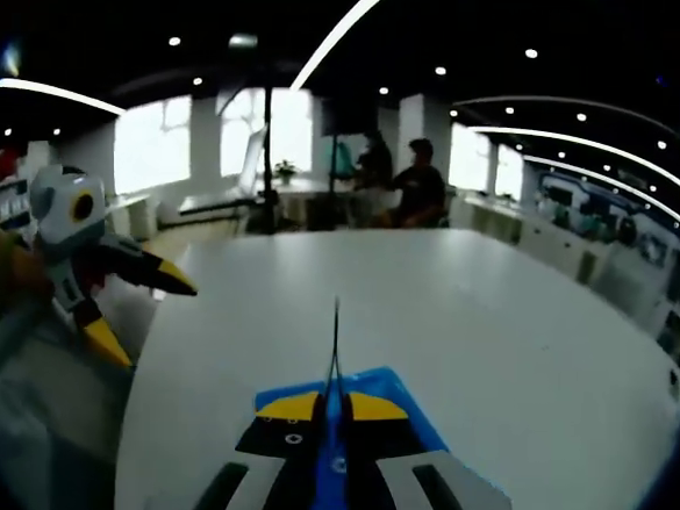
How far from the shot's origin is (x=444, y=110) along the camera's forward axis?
3295 millimetres

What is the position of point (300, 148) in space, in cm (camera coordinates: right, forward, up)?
(-65.2, 387.8, 182.4)

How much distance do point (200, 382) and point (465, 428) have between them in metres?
0.296

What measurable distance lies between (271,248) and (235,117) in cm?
386.8

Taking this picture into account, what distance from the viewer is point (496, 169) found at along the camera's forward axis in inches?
190.36

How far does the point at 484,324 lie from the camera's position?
0.364 meters

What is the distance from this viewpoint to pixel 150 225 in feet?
9.983

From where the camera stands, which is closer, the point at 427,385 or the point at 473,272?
the point at 427,385

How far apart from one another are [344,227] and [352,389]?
2.302 m

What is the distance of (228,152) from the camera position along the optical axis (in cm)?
354.0

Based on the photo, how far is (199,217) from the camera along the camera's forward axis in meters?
3.758

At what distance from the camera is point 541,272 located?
0.630 meters

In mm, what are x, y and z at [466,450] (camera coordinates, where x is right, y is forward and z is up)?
(127, 159, -185)

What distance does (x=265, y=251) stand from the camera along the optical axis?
2.058ft

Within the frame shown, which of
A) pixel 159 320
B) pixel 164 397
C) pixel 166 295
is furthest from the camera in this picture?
pixel 166 295

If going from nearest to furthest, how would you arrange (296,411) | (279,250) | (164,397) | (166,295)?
(296,411) → (164,397) → (166,295) → (279,250)

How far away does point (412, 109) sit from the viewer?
3.369m

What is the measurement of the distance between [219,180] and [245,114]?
3.990ft

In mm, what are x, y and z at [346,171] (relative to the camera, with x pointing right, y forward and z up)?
(56, 1815, 641)

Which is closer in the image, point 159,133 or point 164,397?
point 164,397

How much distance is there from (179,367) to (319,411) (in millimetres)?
255

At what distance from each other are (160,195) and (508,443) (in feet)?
15.213

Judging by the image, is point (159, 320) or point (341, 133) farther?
point (341, 133)
